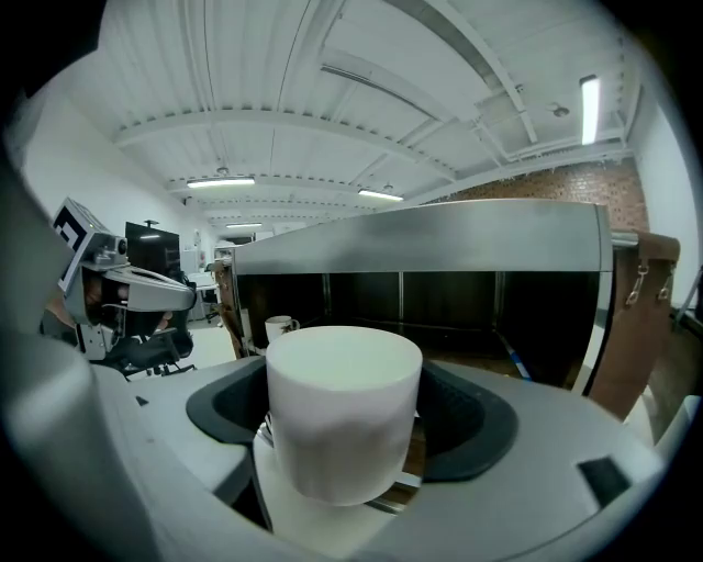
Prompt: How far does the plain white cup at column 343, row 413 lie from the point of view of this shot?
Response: 63 millimetres

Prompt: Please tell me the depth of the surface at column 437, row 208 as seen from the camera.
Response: 165 millimetres

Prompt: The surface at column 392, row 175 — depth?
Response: 3147 millimetres

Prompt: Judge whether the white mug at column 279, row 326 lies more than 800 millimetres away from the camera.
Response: nope

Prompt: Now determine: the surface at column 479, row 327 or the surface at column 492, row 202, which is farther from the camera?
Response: the surface at column 479, row 327

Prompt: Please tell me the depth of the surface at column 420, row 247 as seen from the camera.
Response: 183 millimetres

